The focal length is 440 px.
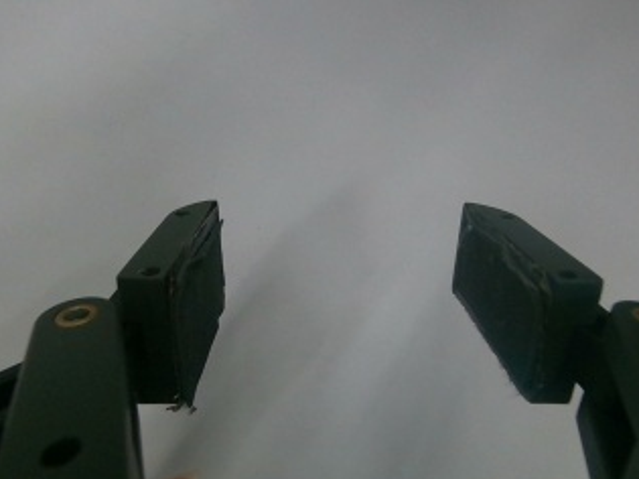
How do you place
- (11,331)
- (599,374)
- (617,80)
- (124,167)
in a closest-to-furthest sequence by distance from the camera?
1. (599,374)
2. (11,331)
3. (124,167)
4. (617,80)

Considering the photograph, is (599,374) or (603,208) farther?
(603,208)

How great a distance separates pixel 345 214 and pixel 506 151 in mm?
71

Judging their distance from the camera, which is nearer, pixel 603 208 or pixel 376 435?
pixel 376 435

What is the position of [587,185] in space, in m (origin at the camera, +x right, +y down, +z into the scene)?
(0.105, -0.021, 0.173)

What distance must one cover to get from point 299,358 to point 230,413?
25mm

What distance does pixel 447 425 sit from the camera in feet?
0.445

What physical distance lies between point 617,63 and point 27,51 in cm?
23.7

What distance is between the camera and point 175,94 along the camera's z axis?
0.501 feet

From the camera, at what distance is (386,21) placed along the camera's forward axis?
18.0cm

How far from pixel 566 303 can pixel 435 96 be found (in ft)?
0.393

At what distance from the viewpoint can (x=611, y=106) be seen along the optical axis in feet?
0.616

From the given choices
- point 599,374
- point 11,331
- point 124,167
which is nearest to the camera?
point 599,374

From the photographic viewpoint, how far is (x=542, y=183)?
0.556 feet

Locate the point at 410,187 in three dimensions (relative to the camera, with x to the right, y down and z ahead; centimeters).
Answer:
(3.3, -1.9, 15.9)

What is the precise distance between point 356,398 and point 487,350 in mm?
47

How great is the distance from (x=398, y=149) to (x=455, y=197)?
27 mm

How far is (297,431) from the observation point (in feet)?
0.418

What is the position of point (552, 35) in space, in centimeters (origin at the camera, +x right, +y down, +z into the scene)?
(10.2, -9.0, 19.4)

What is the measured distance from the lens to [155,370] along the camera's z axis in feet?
0.255

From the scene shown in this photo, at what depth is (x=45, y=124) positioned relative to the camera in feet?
0.464

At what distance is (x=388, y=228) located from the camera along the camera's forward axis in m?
0.152

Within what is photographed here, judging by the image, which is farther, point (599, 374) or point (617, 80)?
point (617, 80)
